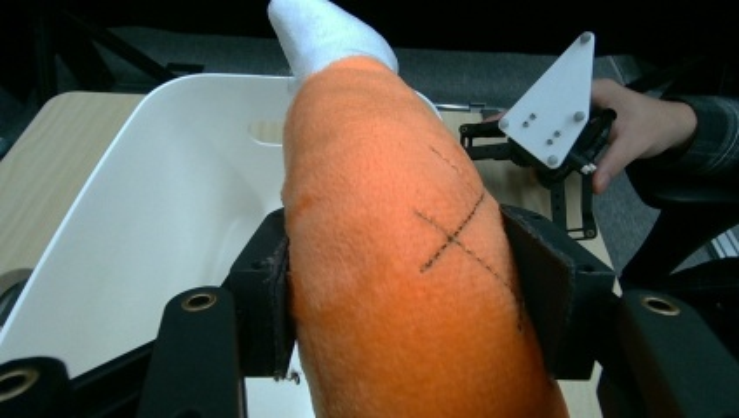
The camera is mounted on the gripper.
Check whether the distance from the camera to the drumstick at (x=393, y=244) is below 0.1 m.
Yes
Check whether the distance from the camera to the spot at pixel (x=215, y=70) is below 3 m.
Yes
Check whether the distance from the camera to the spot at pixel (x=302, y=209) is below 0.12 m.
Yes
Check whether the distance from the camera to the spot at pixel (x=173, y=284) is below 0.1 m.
No
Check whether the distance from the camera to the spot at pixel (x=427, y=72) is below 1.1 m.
No
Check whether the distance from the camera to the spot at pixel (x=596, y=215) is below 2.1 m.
Yes
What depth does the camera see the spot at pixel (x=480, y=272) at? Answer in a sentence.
I'd say 0.074 m.
